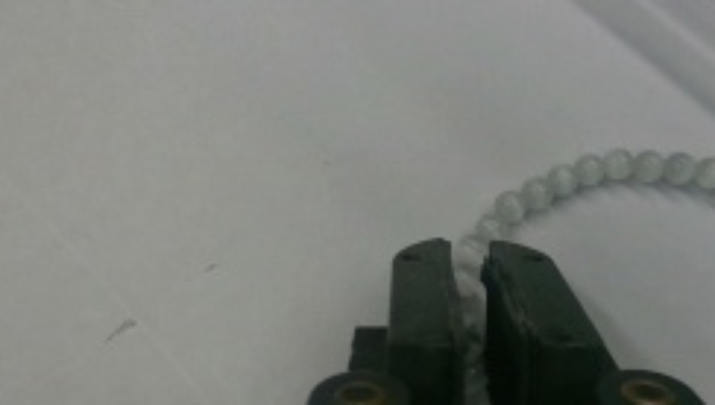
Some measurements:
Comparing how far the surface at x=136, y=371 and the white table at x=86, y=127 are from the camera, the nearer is the surface at x=136, y=371.
